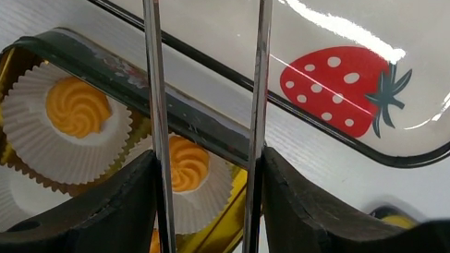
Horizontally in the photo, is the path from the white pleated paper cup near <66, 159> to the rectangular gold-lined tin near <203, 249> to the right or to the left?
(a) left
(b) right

b

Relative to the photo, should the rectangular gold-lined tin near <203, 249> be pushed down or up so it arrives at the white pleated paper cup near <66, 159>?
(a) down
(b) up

b

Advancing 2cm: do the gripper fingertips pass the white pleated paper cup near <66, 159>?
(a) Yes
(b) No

b

